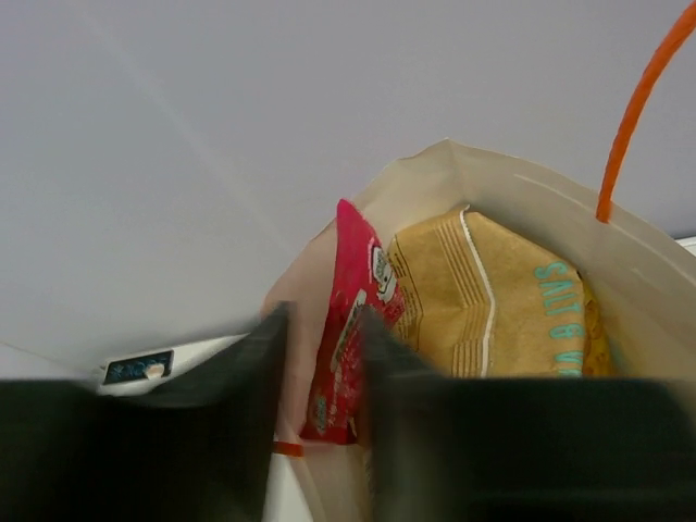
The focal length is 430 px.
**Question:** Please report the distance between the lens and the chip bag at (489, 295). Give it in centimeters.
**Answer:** around 18.0 cm

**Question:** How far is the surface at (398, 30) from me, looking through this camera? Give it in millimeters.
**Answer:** around 232 mm

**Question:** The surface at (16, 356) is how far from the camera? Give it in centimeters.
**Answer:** around 51.8 cm

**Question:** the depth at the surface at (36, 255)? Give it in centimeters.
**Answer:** around 39.4 cm

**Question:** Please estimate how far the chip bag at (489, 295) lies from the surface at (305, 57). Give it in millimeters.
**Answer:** around 169 mm

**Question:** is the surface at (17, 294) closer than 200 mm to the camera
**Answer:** no

